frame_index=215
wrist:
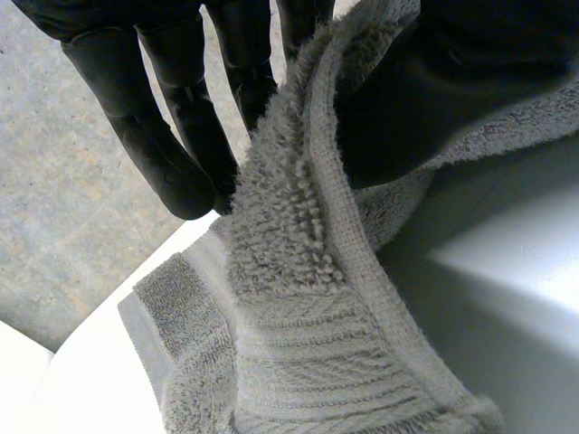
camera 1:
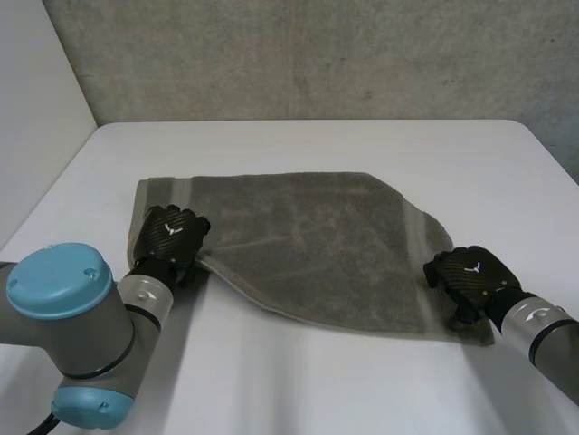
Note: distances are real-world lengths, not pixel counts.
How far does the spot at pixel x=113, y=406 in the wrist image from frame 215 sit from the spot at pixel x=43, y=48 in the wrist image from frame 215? approx 527 millimetres
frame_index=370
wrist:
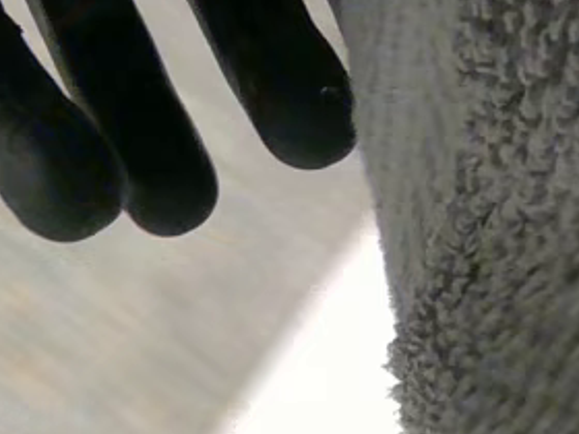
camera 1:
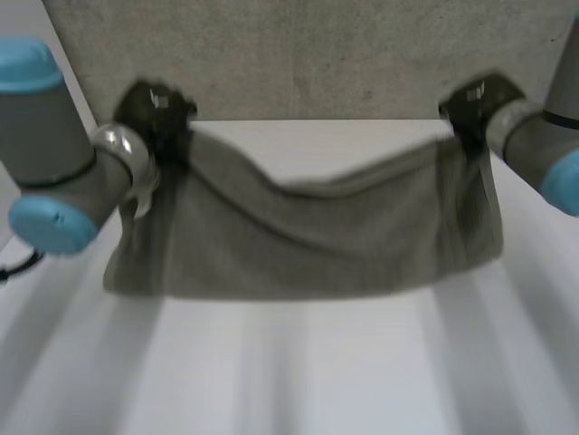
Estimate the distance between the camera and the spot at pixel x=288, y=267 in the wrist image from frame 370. The depth is 615 millimetres.
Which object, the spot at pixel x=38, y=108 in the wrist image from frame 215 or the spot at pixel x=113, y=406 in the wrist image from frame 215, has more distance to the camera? The spot at pixel x=38, y=108 in the wrist image from frame 215 is further.
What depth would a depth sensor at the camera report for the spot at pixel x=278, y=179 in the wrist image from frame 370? Its depth is about 608 millimetres.
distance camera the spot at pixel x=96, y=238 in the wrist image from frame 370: Depth: 565 millimetres.
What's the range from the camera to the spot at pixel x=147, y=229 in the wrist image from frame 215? It's 643 millimetres away.
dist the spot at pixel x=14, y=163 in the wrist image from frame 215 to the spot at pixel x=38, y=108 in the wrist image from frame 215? Around 96 millimetres, point to point.
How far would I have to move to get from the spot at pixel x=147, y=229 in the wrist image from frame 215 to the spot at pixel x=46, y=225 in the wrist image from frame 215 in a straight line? Close to 158 millimetres.
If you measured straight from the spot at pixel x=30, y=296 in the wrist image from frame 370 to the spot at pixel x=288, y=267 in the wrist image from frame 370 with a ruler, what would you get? ~188 millimetres
